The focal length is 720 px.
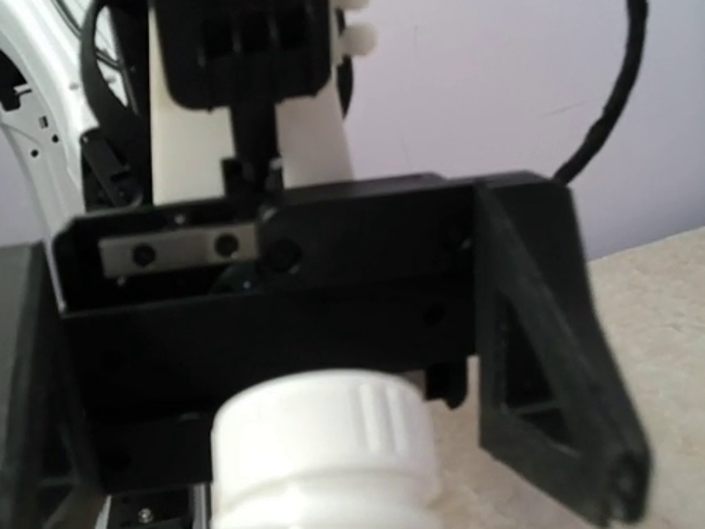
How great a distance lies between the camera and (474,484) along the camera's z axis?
51.4 centimetres

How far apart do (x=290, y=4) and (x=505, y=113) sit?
717mm

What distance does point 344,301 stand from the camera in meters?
0.171

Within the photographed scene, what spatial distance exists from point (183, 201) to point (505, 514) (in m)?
0.385

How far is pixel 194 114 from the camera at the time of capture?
0.169 meters

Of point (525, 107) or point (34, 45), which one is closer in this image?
point (34, 45)

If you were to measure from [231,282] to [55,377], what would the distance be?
5.2 centimetres

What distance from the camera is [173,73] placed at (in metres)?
0.138

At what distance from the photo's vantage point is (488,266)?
6.22 inches

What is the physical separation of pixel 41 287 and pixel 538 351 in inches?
3.84

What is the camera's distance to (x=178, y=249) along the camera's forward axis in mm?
169

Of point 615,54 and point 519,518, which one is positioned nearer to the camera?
point 519,518

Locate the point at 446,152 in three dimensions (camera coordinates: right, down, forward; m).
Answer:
(0.108, -0.128, 0.815)

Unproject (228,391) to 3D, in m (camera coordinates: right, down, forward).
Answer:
(-0.030, 0.031, 0.172)

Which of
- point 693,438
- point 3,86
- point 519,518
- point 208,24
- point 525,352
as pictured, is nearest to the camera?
point 208,24

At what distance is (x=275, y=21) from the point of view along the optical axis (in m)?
0.138

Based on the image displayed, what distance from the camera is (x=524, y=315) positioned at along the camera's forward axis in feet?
0.459

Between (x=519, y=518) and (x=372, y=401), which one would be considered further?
(x=519, y=518)

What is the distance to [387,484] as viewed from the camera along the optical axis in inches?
3.13

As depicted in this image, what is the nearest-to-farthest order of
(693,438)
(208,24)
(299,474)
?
(299,474) → (208,24) → (693,438)

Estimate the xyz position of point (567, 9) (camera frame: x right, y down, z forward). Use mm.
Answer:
(253, -296, 794)

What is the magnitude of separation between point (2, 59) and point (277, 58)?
14.63 inches

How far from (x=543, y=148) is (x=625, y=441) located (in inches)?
30.61
